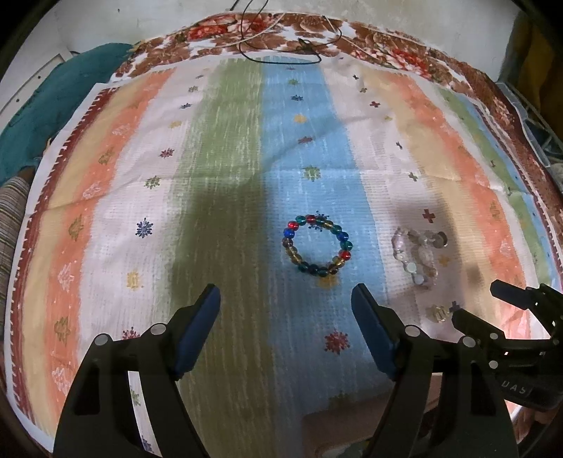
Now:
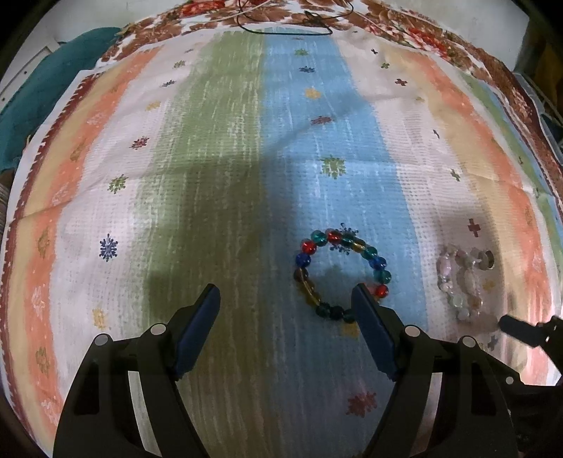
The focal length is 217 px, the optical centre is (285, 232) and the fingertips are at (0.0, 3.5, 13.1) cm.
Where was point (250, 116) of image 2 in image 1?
[253, 136]
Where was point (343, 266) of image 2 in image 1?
[318, 239]
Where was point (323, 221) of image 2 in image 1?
[303, 209]
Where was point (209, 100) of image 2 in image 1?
[221, 123]
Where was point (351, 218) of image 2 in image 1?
[324, 208]
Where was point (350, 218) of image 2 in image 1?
[323, 208]
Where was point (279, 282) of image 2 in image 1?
[273, 248]
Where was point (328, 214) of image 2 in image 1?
[307, 205]
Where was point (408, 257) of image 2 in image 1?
[366, 234]
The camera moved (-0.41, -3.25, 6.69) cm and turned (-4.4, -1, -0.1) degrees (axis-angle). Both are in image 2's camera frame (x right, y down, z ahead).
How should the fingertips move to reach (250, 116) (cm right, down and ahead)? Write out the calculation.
In image 1: (253, 136)
Lens distortion: too large to triangulate
Estimated depth ~ 18.6 cm
Right of the camera ~ -3.4 cm
Down from the camera ~ -11.2 cm
Offset = (right, down, depth) - fingertips = (-3.4, -11.2, 18.6) - (0.0, 3.5, 13.1) = (-3.4, -14.7, 5.5) cm
Between the fingers? no
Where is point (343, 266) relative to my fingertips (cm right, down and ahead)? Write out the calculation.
In image 1: (318, 239)
Lens distortion: small
Corrected for the turn = (318, 239) rotated by (4.4, 1, 0.1) degrees = (322, 222)
Shift in y = 222 - 266 = -44 px
Pixels from centre = 222 - 232 = -10 px
Depth = (focal length * move down - pixels from centre * move ahead) / shift = (217 * (-3.25) - (-10) * 6.69) / (-44) = (-705.25 - (-66.9)) / (-44) = -638.35 / (-44) = 14.5 cm
Right of the camera ~ 4.0 cm
Down from the camera ~ 2.4 cm
Offset = (right, down, depth) - fingertips = (4.0, 2.4, 14.5) - (0.0, 3.5, 13.1) = (4.0, -1.1, 1.4) cm
Between the fingers? no
